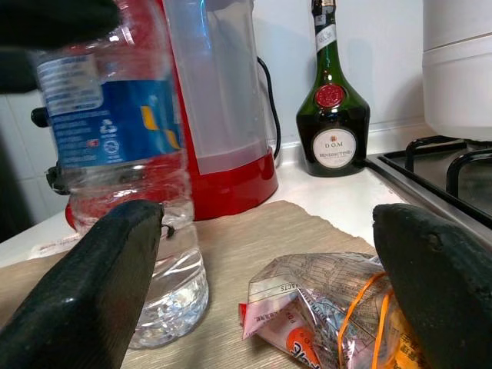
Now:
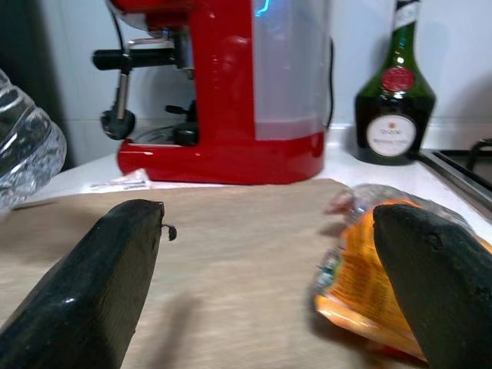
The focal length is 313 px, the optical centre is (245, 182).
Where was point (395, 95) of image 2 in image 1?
[331, 110]
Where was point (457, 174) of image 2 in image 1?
[397, 176]
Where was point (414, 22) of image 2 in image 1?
[334, 42]
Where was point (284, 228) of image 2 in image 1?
[234, 261]
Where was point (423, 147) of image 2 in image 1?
[368, 153]
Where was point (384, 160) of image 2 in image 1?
[334, 172]
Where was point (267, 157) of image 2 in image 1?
[216, 190]
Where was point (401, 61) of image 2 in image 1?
[330, 78]
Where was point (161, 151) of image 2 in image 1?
hidden
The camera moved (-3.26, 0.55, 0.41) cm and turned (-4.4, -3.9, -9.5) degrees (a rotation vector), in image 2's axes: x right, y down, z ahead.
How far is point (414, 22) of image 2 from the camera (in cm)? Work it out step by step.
Match in image 1: (334, 42)
Lens distortion: small
Without the rotation = (334, 42) rotated by (4.4, 3.9, 9.5) degrees = (387, 28)
Shift in x = 387 − 414 = -27 px
Pixels from centre = 387 − 245 = 142 px
Depth = (focal length × move right − pixels from centre × move ahead) / shift = (313 × (-3.26) − 142 × 0.41) / (-27) = (-1020.38 − 58.22) / (-27) = -1078.6 / (-27) = 39.9 cm
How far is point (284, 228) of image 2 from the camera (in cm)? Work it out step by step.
Match in image 1: (234, 261)
Lens distortion: small
Without the rotation = (234, 261) rotated by (4.4, 3.9, 9.5) degrees = (245, 235)
Shift in x = 245 − 284 = -39 px
Pixels from centre = 245 − 245 = 0 px
Depth = (focal length × move right − pixels from centre × move ahead) / shift = (313 × (-3.26) − 0 × 0.41) / (-39) = (-1020.38 − 0) / (-39) = -1020.38 / (-39) = 26.2 cm
